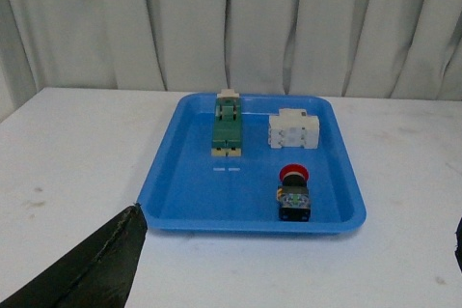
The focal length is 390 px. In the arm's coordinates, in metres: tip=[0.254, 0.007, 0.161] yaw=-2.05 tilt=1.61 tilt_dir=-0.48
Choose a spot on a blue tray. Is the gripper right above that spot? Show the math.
Blue tray: pixel (183, 191)
Spot straight below the gripper: below the picture
Error right in the picture ~ -0.100 m
Error up in the picture ~ 0.322 m
Picture right, in the arm's axes = (cos(yaw), sin(yaw)) = (cos(-2.05), sin(-2.05)) = (-0.461, -0.887)
Picture up, in the arm's axes = (-sin(yaw), cos(yaw)) = (0.887, -0.461)
Move = error right * picture right + error up * picture up = -0.100 * (-0.461, -0.887) + 0.322 * (0.887, -0.461) = (0.332, -0.060) m
Goal = tip + move = (0.254, 0.007) + (0.332, -0.060) = (0.586, -0.053) m
Distance to move = sqrt(0.332**2 + (-0.060)**2) = 0.337 m
Lined up (within 0.02 m)? 0.337 >= 0.02, so no
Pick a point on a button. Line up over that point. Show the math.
Button: pixel (294, 195)
Spot straight below the gripper: below the picture
Error right in the picture ~ 0.038 m
Error up in the picture ~ 0.282 m
Picture right, in the arm's axes = (cos(yaw), sin(yaw)) = (cos(-2.05), sin(-2.05)) = (-0.461, -0.887)
Picture up, in the arm's axes = (-sin(yaw), cos(yaw)) = (0.887, -0.461)
Move = error right * picture right + error up * picture up = 0.038 * (-0.461, -0.887) + 0.282 * (0.887, -0.461) = (0.233, -0.164) m
Goal = tip + move = (0.254, 0.007) + (0.233, -0.164) = (0.487, -0.157) m
Distance to move = sqrt(0.233**2 + (-0.164)**2) = 0.285 m
Already lined up (within 0.02 m)? 0.285 >= 0.02, so no
